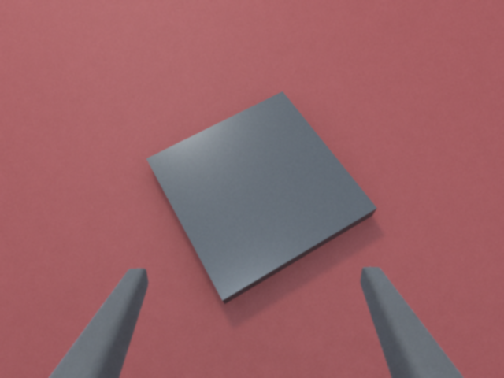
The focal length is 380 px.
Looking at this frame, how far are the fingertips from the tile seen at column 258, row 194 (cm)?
6.3 centimeters.
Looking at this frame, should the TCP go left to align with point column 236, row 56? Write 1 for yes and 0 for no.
1
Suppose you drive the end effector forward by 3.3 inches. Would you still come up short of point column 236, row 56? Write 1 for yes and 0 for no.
1
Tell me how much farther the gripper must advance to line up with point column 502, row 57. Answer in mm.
141 millimeters.
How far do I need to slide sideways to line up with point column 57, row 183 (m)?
0.107 meters left.
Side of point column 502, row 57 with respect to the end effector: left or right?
Right.
